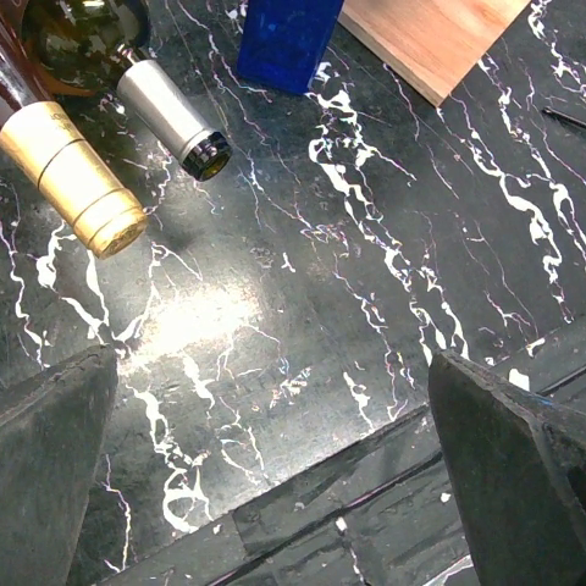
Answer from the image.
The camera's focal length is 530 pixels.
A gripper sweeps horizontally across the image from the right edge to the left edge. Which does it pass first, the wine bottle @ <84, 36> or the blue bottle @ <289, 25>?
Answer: the blue bottle
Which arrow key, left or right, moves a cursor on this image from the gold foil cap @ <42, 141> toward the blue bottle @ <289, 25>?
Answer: right
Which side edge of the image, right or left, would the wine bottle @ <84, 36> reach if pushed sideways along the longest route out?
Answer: right
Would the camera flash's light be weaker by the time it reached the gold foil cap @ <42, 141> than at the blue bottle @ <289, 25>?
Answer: no
